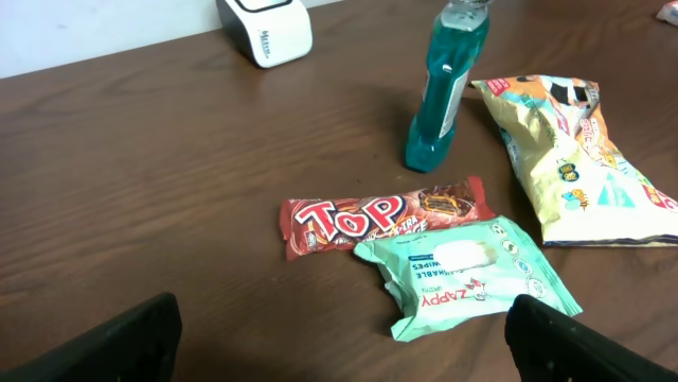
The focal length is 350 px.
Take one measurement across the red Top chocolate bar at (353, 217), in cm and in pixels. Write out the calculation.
Real size ≈ 16.8 cm
Endpoints: (282, 231), (484, 194)
Size in pixels = √((484 - 282)² + (231 - 194)²) = 205 px
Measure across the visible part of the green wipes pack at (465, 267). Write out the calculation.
Real size ≈ 6.2 cm
Endpoints: (460, 227), (473, 316)
Size in pixels = √((473 - 460)² + (316 - 227)²) = 90 px
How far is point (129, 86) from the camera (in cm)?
41.3
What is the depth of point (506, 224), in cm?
25.1
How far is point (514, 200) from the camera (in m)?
0.304
